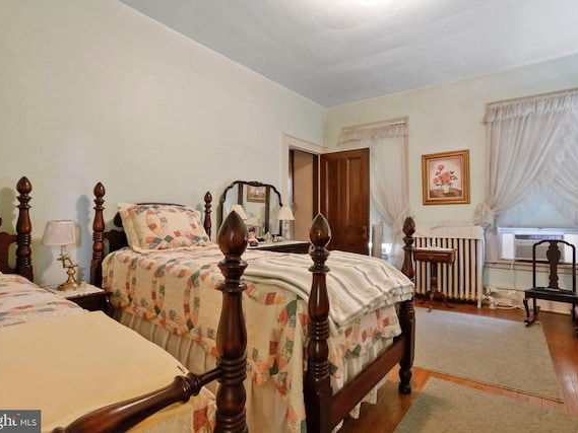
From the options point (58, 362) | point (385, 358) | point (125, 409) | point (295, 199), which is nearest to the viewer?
point (125, 409)

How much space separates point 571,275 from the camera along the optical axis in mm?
3416

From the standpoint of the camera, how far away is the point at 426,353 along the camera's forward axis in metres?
2.53

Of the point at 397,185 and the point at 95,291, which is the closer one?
the point at 95,291

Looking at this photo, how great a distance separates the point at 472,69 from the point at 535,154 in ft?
4.14

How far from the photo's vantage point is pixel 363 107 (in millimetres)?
4882

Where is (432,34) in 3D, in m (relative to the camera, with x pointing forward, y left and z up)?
(3.07, -1.41, 1.79)

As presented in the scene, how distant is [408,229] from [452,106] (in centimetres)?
295

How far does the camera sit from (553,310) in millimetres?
3525

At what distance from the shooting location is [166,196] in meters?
3.07

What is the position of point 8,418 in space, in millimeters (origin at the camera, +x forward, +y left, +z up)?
(514, 449, -324)

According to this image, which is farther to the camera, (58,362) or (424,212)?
(424,212)

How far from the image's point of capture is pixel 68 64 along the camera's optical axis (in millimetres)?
2441

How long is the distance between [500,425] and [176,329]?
1.81 m

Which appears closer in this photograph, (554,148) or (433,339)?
(433,339)

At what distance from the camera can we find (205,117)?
342 centimetres

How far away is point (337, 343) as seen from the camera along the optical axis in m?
1.32

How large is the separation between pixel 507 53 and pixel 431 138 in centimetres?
123

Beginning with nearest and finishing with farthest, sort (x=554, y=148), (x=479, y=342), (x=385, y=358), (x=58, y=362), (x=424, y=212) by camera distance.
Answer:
(x=58, y=362) → (x=385, y=358) → (x=479, y=342) → (x=554, y=148) → (x=424, y=212)

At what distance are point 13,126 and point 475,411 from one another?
11.3ft

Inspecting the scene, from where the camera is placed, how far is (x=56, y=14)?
2384mm

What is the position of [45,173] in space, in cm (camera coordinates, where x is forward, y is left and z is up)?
(234, 178, 31)

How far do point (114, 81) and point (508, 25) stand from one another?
3601 millimetres
